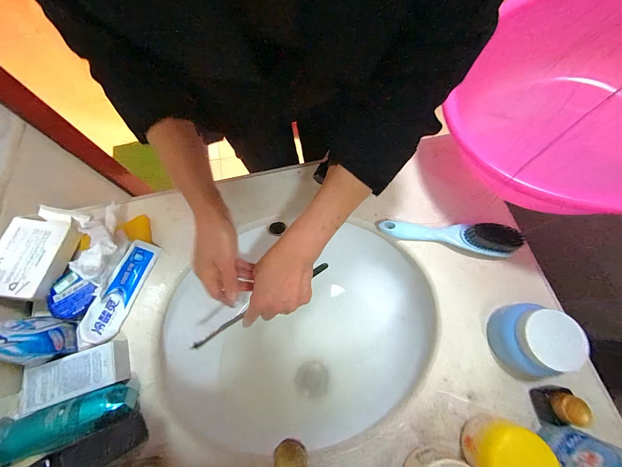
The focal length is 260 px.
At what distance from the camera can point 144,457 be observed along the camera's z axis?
319 mm

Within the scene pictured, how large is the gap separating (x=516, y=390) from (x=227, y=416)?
433mm

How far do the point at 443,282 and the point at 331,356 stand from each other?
0.244 m

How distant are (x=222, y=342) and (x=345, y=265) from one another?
27.8cm

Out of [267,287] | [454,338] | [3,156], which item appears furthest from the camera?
[3,156]

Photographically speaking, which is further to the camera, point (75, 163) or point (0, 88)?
point (75, 163)

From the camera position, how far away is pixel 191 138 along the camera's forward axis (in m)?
0.333

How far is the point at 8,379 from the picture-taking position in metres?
0.356

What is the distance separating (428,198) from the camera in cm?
44.6

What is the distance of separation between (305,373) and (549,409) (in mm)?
347

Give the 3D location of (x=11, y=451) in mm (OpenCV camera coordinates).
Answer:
(-337, 245, 295)

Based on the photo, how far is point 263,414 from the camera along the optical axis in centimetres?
45.2

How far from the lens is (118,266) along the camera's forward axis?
1.241 feet

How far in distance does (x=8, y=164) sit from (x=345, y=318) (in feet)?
2.032

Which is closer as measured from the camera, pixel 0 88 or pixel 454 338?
pixel 454 338

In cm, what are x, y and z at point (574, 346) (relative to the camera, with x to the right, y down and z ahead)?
(30.6, 13.2, 30.5)

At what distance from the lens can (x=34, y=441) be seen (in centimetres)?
29.3

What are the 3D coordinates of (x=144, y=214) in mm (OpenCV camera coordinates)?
(-277, -32, 437)

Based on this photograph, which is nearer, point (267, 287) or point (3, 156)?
point (267, 287)

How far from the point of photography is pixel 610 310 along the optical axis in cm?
49.7

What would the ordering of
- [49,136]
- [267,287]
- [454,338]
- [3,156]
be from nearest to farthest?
[267,287] < [454,338] < [3,156] < [49,136]

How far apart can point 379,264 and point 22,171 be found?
0.636 m

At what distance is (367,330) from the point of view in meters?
0.482
